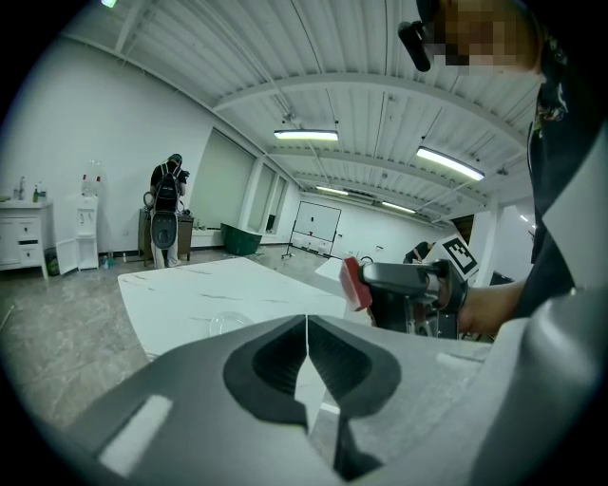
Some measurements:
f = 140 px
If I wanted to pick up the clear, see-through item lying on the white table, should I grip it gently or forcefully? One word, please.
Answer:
Gently
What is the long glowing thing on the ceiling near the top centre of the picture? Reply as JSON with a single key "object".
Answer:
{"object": "ceiling light"}
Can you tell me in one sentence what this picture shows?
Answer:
A fisheye view from a gripper shows a white marble-patterned table in a large room with white walls and a ribbed ceiling, with a person close by on the right and others working further back.
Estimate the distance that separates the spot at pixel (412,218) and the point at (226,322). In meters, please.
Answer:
5.53
